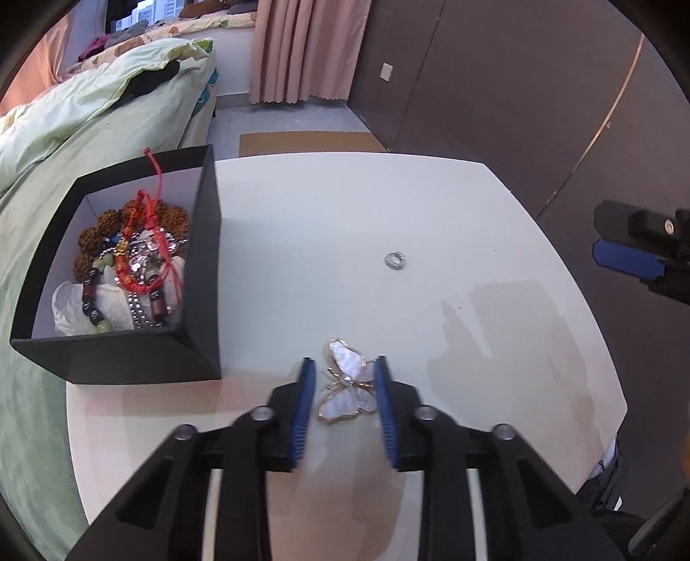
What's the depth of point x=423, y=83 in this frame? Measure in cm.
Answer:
75.9 cm
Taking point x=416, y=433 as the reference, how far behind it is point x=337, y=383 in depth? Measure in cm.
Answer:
5.5 cm
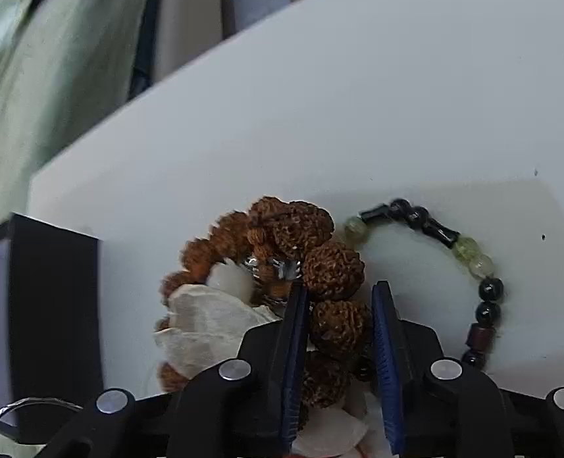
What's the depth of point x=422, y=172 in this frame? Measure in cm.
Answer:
13.3 cm
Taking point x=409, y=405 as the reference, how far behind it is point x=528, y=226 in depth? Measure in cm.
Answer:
3.5 cm
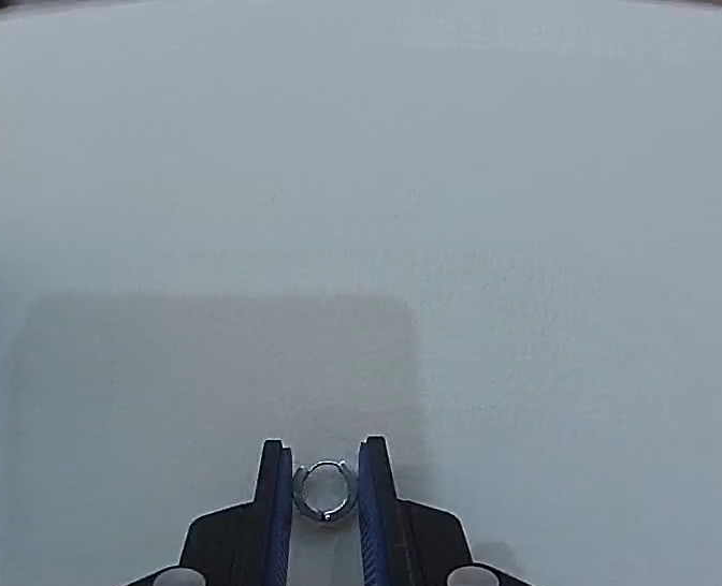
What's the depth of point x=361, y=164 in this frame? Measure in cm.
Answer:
16.2 cm
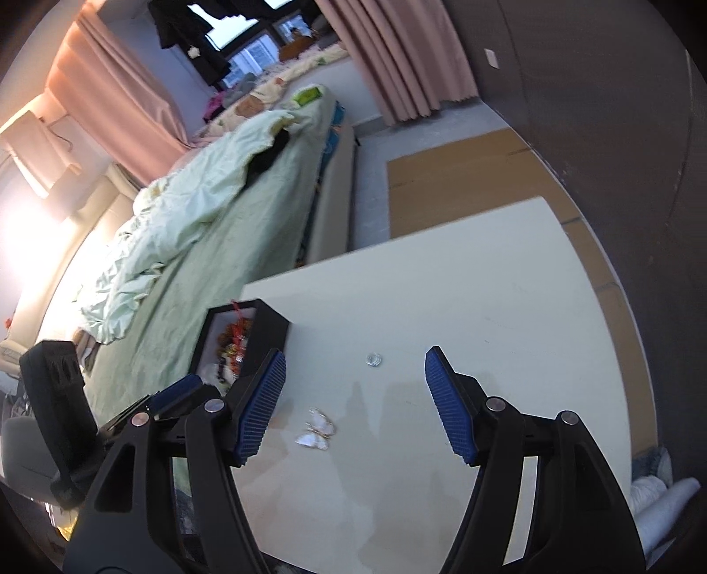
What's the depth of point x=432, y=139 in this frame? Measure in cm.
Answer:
123.0 cm
